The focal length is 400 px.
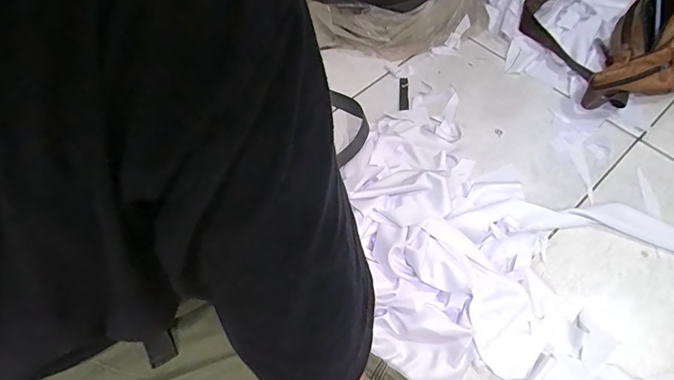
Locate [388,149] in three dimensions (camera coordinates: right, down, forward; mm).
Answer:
(84, -66, 644)

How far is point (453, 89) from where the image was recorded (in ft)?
2.365

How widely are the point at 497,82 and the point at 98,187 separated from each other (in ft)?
2.420

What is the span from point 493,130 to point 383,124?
0.186 meters

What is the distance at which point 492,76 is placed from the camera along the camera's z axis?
755 mm

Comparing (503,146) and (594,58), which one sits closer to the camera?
(503,146)

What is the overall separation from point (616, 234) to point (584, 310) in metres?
0.136

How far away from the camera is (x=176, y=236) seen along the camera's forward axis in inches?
7.08

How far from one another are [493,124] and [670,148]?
285 millimetres

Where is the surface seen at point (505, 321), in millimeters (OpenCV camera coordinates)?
(214, 167, 503)

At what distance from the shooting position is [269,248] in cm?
20.3

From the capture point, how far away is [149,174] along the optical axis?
0.161 m

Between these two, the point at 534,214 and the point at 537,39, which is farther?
the point at 537,39

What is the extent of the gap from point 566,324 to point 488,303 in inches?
4.06

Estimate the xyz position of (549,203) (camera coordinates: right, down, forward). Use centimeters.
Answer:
(31.9, 2.0, 59.5)

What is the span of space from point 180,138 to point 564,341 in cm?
52.9

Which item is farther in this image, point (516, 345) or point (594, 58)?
point (594, 58)

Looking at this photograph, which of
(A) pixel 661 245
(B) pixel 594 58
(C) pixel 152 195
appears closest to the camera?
(C) pixel 152 195

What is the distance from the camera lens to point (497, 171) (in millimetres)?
626

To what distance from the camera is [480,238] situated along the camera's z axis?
56.0cm

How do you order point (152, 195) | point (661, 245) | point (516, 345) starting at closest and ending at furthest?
point (152, 195), point (516, 345), point (661, 245)

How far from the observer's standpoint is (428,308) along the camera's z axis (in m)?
0.504

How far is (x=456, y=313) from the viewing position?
0.513m
